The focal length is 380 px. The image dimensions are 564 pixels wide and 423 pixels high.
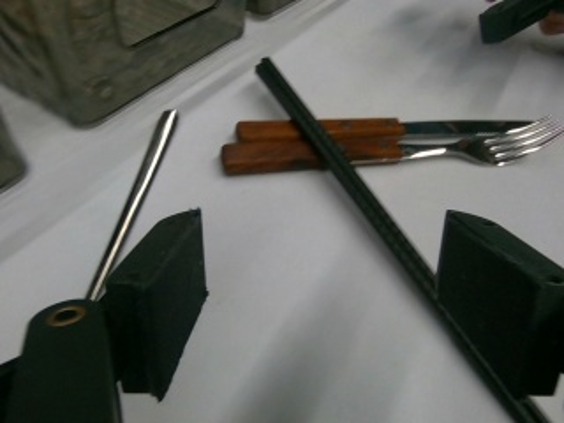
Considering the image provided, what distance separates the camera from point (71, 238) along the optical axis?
163mm

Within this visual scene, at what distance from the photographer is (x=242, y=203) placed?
0.608 feet

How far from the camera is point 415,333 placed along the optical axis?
15.3 cm

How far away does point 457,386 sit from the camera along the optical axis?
142 mm

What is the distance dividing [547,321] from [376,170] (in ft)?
0.490

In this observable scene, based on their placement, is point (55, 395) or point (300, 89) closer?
point (55, 395)

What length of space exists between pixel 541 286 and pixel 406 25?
326 mm

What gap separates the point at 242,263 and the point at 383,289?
62 mm

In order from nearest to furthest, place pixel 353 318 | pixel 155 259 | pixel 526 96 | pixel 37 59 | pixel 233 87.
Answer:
1. pixel 155 259
2. pixel 353 318
3. pixel 37 59
4. pixel 233 87
5. pixel 526 96

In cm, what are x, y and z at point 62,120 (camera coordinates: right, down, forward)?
(-11.8, -4.9, 20.6)

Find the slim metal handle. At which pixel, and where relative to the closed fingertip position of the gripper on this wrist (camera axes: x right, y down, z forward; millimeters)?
(136,200), offset (-79, -13, 65)

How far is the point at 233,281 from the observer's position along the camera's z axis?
6.26 inches

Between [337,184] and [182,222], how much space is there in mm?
121

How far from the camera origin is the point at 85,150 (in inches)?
7.67

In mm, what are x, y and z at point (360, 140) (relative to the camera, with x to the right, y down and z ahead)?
(44, -40, 212)

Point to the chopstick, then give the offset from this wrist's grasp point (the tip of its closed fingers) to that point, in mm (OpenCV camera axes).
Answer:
(374, 207), offset (31, -10, 64)

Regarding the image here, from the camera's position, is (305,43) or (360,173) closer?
(360,173)

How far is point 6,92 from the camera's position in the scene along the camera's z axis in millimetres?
215

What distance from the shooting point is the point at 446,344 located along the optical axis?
0.152 meters
